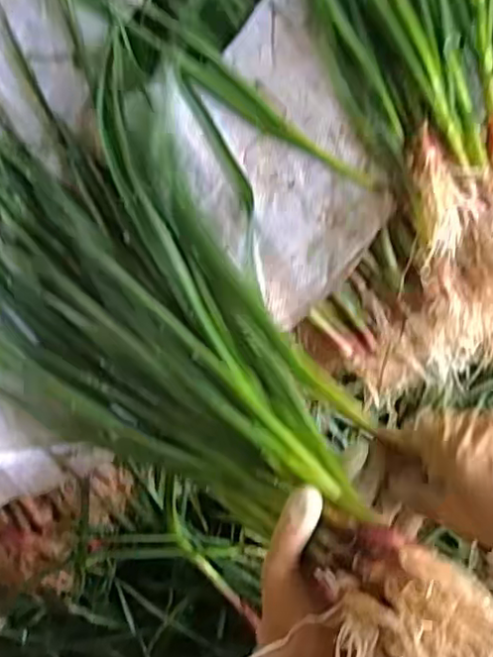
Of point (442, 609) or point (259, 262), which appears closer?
point (442, 609)

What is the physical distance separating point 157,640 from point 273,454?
0.334 metres

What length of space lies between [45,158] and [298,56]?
251mm

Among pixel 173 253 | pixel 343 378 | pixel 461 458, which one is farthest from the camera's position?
pixel 343 378

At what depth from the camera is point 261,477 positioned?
434 millimetres

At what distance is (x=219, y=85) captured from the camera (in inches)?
23.37

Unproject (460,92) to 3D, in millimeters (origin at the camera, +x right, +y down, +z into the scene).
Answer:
(177, -191, 544)

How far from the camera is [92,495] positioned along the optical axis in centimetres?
57.8

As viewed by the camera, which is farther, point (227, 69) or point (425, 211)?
point (227, 69)

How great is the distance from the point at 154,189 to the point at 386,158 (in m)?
0.199

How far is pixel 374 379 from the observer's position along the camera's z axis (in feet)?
2.041

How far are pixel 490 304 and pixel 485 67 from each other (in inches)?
7.76

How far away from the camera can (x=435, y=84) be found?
538mm

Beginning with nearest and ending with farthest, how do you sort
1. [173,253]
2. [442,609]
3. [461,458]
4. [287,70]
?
[442,609]
[461,458]
[173,253]
[287,70]

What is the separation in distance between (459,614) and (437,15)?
466 millimetres

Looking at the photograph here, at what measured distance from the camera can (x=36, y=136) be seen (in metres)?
0.637

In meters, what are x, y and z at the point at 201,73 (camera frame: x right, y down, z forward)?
(-0.038, -0.222, 0.596)

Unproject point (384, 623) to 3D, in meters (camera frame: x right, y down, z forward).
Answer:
(0.078, 0.167, 0.344)

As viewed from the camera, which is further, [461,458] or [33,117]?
[33,117]

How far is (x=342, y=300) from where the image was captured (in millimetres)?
604

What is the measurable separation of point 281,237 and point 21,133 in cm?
26.9

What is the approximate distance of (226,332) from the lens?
1.588ft

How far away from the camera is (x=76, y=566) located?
1.909 feet
